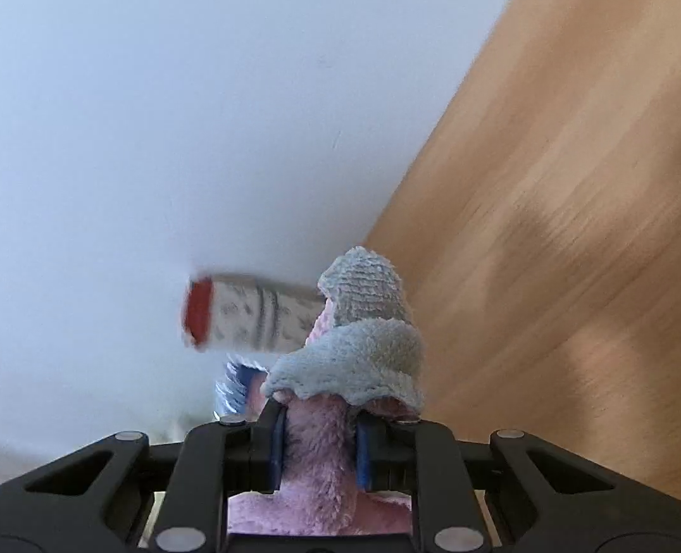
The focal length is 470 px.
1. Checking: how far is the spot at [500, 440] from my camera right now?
3.5in
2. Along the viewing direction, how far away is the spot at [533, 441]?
3.4in
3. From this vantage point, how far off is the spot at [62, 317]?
24.0in
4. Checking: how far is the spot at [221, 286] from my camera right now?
20.8in
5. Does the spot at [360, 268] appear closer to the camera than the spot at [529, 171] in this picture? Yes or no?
yes
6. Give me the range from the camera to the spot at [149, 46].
12.5in
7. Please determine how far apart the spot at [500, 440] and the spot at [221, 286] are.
18.5in
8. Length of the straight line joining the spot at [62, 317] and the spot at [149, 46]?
18.1in
